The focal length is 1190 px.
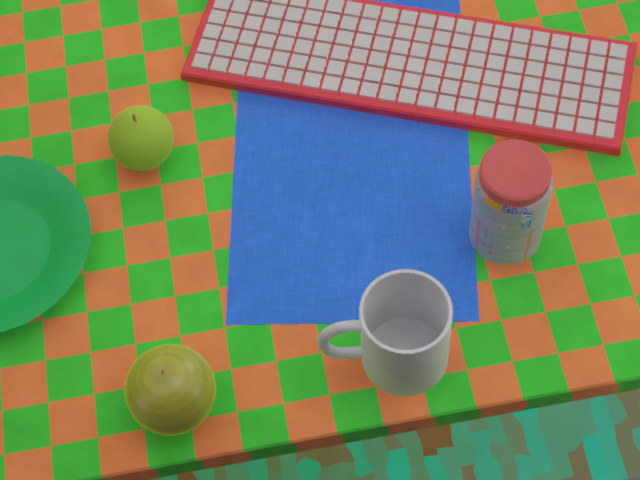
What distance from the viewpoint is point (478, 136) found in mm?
1147

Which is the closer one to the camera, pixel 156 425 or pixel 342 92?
pixel 156 425

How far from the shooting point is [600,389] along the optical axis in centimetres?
102.7

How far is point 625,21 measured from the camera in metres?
1.21

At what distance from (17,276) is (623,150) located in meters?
0.58

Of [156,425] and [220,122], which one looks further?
[220,122]

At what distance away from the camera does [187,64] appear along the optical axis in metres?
1.19

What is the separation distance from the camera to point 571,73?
45.52 inches

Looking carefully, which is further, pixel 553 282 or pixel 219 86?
pixel 219 86

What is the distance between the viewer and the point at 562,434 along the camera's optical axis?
1.69 meters

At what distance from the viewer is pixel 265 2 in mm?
1223

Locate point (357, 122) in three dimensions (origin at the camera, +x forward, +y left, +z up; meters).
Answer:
(1.162, -0.036, 0.114)

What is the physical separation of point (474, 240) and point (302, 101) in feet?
0.76

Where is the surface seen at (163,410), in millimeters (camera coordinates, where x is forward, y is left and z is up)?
(965, 126, -138)

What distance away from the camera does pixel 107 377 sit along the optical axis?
3.432 ft

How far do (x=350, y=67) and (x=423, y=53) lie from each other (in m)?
0.07

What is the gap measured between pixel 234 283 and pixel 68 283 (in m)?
0.15
